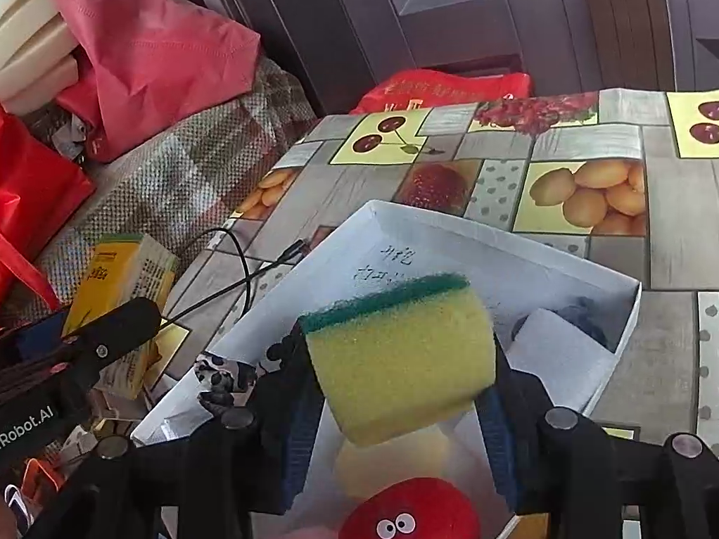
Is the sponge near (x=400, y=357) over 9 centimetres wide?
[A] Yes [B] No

B

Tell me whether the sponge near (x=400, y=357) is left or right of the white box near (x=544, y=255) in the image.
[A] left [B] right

A

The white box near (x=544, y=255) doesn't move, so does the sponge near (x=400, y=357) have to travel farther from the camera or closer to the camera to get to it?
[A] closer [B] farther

B

